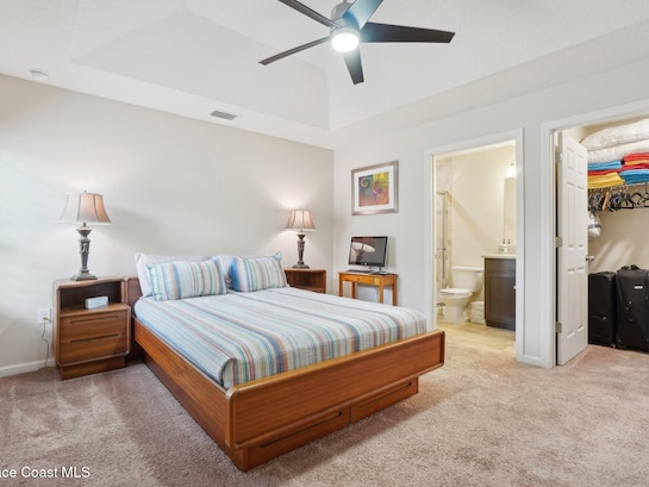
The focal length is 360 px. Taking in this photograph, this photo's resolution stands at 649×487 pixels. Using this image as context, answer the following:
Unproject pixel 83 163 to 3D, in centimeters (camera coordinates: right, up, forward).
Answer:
(-216, 71, 317)

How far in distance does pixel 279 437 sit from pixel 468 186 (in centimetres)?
459

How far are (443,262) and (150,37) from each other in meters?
4.57

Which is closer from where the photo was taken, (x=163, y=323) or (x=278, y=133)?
(x=163, y=323)

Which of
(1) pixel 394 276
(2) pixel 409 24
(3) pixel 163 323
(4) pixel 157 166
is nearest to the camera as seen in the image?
(3) pixel 163 323

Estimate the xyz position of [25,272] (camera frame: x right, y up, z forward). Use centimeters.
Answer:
(-245, -23, 289)

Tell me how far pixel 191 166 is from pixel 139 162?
0.51 m

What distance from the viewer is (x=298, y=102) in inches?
152

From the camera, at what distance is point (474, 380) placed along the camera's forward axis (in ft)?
9.45

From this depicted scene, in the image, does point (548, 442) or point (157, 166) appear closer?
point (548, 442)

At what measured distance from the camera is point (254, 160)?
14.2 ft

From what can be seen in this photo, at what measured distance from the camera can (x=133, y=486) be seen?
5.16ft

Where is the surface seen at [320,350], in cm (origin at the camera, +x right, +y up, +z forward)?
(-2, -57, 194)

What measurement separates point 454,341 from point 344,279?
55.4 inches

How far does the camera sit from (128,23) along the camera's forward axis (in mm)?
2587

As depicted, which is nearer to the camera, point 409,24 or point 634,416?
point 634,416

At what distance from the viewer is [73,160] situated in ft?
10.2

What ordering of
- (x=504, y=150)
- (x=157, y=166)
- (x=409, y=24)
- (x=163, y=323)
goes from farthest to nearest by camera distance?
(x=504, y=150) > (x=157, y=166) > (x=409, y=24) > (x=163, y=323)

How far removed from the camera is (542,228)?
3.18 meters

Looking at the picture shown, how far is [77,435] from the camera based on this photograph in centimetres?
196

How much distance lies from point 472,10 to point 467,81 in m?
0.50

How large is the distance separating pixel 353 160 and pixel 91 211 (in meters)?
3.17

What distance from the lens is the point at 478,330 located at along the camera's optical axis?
14.8ft
